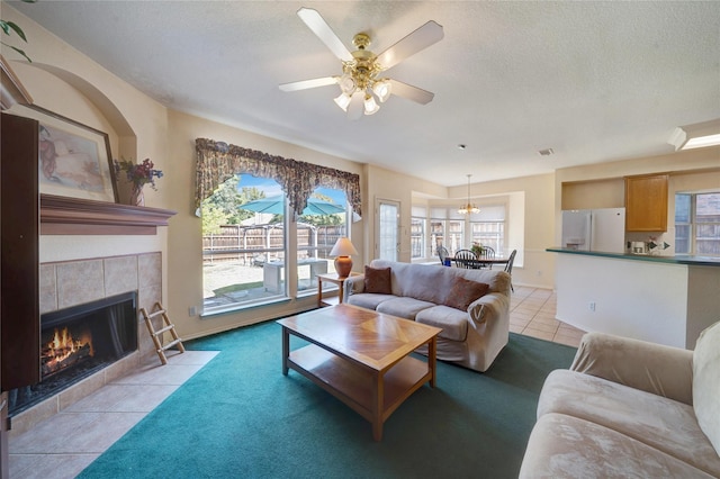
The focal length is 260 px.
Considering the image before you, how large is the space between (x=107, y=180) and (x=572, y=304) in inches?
217

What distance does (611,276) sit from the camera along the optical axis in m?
3.07

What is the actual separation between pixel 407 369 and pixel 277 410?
1.05 meters

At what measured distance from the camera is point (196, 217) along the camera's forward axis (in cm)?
304

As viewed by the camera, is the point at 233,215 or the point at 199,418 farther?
the point at 233,215

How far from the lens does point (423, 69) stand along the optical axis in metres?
2.06

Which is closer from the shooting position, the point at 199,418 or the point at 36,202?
the point at 36,202

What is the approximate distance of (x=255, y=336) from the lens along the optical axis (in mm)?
3096

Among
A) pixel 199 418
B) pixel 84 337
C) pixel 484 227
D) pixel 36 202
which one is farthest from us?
pixel 484 227

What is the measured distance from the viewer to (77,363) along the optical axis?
2.03 m

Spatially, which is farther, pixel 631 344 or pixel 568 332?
pixel 568 332

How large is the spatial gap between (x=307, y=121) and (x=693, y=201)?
257 inches

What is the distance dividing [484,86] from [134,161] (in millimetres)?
3333

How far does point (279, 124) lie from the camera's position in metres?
3.17

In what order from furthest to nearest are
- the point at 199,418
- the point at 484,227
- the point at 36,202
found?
the point at 484,227, the point at 199,418, the point at 36,202

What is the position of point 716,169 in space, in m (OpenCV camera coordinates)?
(5.66, -1.12, 4.05)

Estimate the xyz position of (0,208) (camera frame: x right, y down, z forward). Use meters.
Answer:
(-1.29, -0.11, 0.92)

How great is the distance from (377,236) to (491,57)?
11.5 ft

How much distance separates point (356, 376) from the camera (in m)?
2.00

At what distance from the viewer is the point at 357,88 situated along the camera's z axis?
71.2 inches

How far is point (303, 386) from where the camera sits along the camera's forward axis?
6.94 feet

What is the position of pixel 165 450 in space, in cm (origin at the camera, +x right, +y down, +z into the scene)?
(-114, 124, 150)

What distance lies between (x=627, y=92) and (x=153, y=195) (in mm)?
4718
